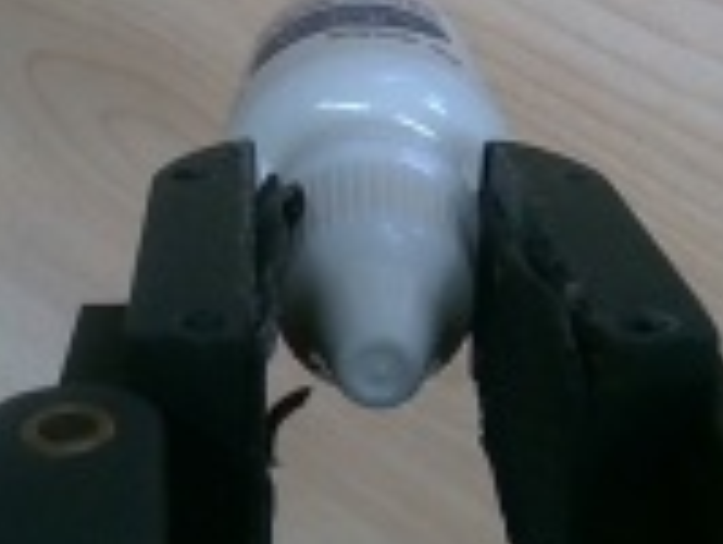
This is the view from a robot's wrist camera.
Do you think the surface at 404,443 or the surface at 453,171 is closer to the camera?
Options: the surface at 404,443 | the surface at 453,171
the surface at 453,171

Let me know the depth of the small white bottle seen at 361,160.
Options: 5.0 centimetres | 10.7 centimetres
10.7 centimetres

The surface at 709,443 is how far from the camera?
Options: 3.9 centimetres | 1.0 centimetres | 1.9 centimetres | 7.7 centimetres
7.7 centimetres

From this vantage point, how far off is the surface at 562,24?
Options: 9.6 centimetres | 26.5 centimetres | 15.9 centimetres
26.5 centimetres

